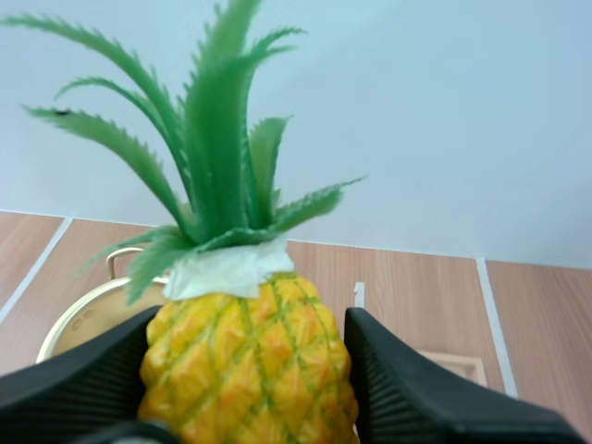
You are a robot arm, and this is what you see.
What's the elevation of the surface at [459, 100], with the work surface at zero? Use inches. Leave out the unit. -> 9.3
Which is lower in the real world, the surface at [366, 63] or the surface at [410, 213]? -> surface at [410, 213]
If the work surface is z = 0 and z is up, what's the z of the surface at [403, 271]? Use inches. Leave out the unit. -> 0.0
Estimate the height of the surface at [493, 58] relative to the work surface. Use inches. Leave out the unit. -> 10.9
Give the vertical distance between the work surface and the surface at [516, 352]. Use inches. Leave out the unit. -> 0.0
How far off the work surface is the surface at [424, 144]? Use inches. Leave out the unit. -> 7.3
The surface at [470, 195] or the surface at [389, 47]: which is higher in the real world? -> surface at [389, 47]
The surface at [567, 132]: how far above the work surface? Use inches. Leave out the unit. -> 8.2
